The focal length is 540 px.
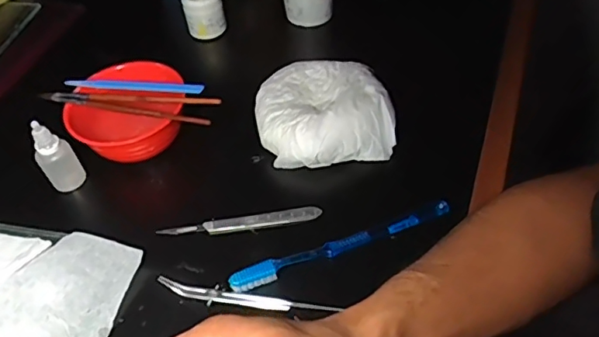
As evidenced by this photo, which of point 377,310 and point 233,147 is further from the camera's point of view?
point 233,147

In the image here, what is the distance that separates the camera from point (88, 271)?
425 mm

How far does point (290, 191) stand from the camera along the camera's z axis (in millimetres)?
526

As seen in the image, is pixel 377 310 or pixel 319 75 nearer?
pixel 377 310

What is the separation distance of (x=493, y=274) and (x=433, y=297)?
1.83 inches

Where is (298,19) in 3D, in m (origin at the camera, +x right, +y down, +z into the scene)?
(-0.001, -0.176, 0.641)

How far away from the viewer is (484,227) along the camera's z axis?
1.171 ft

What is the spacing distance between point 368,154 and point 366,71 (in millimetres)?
86

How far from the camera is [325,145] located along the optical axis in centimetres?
47.4

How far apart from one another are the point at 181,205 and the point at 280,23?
28.7 cm

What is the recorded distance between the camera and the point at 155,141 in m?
0.494

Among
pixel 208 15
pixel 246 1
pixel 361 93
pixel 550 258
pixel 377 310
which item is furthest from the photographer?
pixel 246 1

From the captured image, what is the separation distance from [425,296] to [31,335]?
0.283 meters

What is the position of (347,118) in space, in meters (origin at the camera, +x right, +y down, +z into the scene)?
(0.043, -0.045, 0.482)

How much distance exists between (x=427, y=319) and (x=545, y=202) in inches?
4.93

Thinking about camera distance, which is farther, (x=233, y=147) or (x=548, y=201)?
(x=233, y=147)

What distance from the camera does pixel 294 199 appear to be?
0.526 m

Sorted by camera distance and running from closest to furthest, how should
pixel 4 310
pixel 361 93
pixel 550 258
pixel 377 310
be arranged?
pixel 377 310 → pixel 550 258 → pixel 4 310 → pixel 361 93

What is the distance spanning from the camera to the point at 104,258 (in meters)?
0.433

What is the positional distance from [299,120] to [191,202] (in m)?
0.132

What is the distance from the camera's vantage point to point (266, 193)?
521 mm

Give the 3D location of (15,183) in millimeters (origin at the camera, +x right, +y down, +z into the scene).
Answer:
(-278, 15, 528)

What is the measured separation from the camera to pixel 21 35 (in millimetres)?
649
